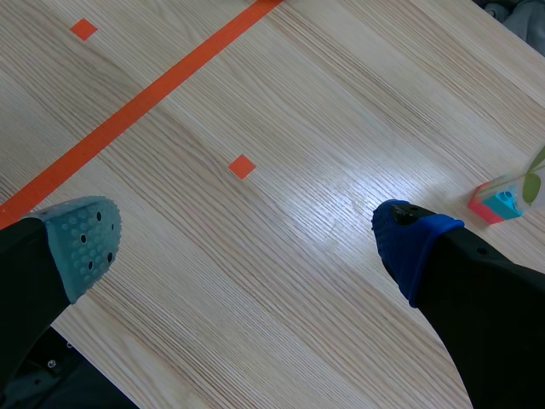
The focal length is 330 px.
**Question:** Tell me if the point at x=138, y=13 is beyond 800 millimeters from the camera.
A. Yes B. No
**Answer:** B. No

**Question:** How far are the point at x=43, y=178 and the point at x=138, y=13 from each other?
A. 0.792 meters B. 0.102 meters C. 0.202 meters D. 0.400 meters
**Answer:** C. 0.202 meters

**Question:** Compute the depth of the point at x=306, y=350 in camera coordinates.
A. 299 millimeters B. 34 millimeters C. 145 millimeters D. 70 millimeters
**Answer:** A. 299 millimeters

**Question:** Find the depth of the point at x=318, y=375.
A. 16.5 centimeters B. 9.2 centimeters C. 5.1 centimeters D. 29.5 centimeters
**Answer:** D. 29.5 centimeters

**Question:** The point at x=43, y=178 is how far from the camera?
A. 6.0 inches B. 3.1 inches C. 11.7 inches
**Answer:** C. 11.7 inches

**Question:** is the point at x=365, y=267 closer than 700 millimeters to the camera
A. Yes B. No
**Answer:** A. Yes

